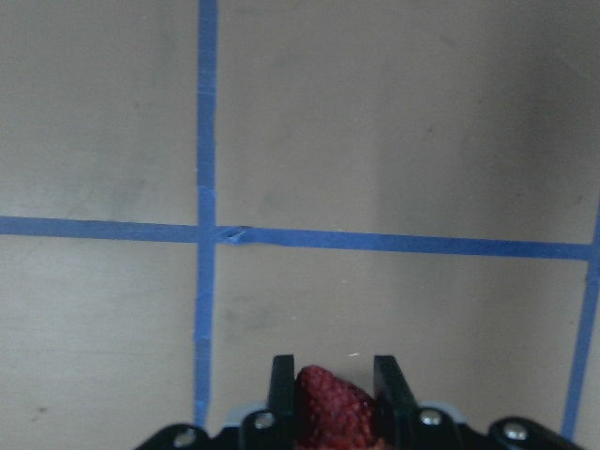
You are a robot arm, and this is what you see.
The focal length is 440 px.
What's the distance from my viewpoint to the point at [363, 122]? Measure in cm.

24.1

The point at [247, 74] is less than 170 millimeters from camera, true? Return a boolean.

false

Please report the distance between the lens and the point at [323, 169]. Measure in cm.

24.4

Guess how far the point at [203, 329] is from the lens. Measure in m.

0.254

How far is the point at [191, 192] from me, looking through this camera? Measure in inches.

9.5

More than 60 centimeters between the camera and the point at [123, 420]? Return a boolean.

false

